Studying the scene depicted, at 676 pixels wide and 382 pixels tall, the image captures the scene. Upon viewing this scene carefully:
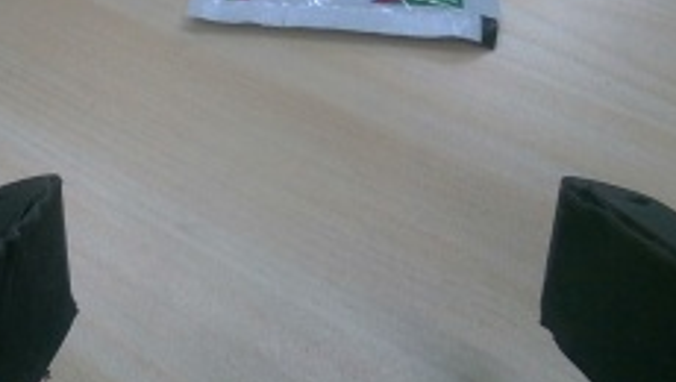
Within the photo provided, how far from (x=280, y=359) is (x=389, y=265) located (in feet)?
0.100

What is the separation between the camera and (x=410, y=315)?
0.435 ft

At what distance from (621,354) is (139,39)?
136mm

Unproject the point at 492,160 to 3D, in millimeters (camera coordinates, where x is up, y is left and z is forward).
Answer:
(7, -35, 155)

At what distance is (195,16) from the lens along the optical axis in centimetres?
17.3

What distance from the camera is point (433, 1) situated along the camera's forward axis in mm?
176

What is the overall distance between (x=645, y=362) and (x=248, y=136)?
9.8 centimetres

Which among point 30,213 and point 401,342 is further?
point 401,342

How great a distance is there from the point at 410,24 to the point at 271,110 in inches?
1.77

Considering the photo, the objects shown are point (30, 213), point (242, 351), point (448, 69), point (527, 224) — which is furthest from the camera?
point (448, 69)

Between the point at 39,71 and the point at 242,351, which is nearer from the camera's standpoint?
the point at 242,351

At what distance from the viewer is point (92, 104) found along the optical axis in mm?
155

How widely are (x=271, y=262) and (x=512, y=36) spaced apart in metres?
0.092

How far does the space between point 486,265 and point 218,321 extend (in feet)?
0.187

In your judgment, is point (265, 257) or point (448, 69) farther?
point (448, 69)

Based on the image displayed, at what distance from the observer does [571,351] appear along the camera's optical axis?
3.74 inches

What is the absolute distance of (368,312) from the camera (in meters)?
0.132

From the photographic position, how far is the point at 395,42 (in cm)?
17.4

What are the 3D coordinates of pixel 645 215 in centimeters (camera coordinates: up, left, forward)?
(-0.3, -3.7, 8.5)

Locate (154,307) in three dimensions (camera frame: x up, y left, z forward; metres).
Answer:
(-0.024, 0.038, 0.128)

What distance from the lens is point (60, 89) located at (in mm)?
157

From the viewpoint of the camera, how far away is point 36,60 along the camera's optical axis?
16.2 cm

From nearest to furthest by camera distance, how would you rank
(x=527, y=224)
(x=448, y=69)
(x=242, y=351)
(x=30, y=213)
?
(x=30, y=213)
(x=242, y=351)
(x=527, y=224)
(x=448, y=69)
